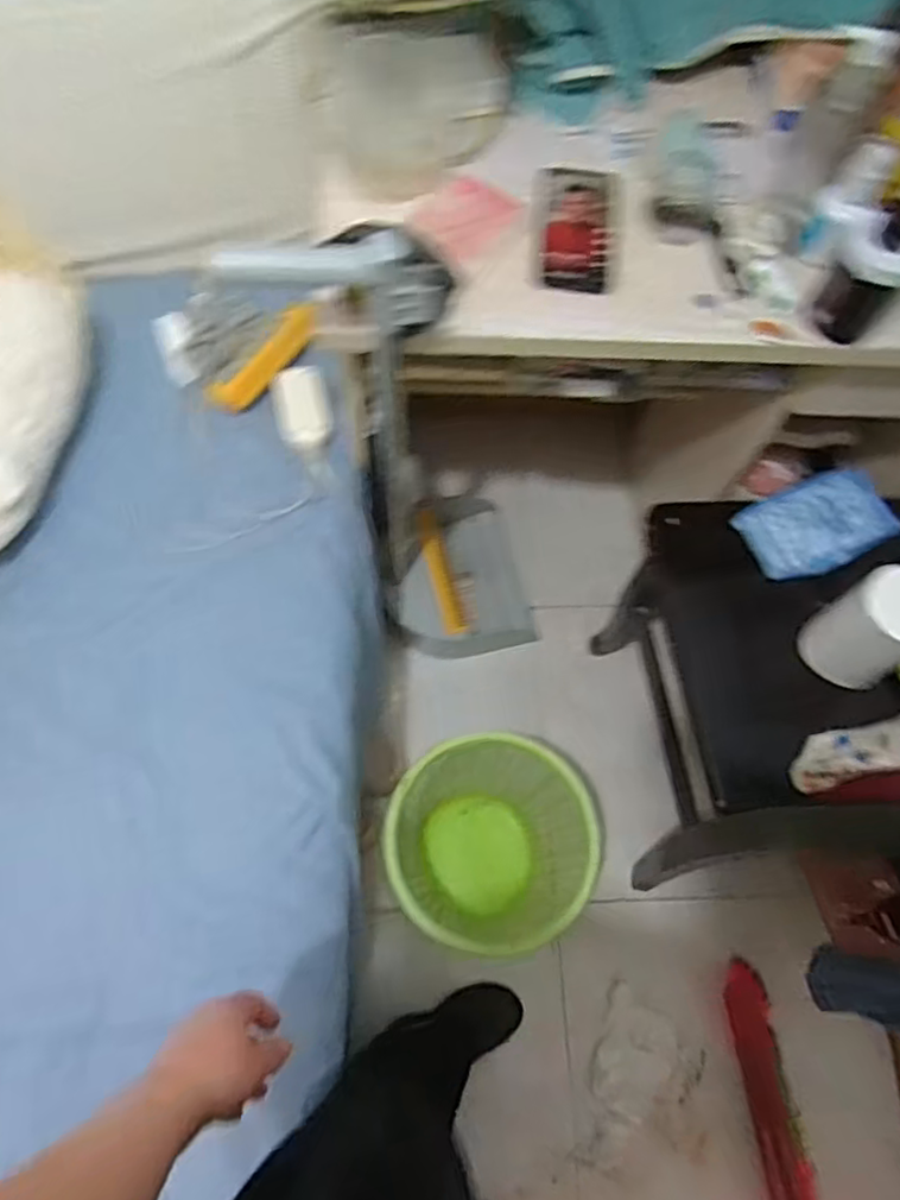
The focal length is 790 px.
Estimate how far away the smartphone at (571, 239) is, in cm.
76.3
